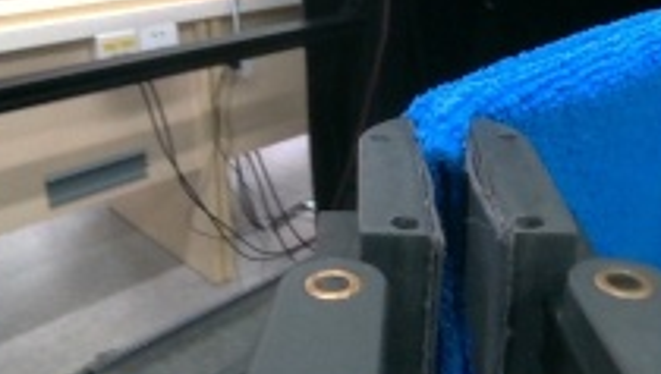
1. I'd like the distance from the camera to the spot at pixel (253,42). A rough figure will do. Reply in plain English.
The spot at pixel (253,42) sits 1.1 metres from the camera.
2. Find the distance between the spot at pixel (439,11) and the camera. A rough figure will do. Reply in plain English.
The camera's distance to the spot at pixel (439,11) comes out to 1.3 metres.
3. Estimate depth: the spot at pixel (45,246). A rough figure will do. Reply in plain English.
Along the camera's viewing axis, the spot at pixel (45,246) is 1.9 metres out.
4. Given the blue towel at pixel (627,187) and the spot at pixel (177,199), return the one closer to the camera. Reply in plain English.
Between the blue towel at pixel (627,187) and the spot at pixel (177,199), the one closer to the camera is the blue towel at pixel (627,187).
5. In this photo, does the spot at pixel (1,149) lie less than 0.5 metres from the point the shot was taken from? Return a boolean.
false
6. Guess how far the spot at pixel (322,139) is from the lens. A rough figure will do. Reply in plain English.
In this image, the depth of the spot at pixel (322,139) is roughly 1.4 metres.
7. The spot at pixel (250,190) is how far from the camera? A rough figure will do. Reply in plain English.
The spot at pixel (250,190) sits 2.0 metres from the camera.
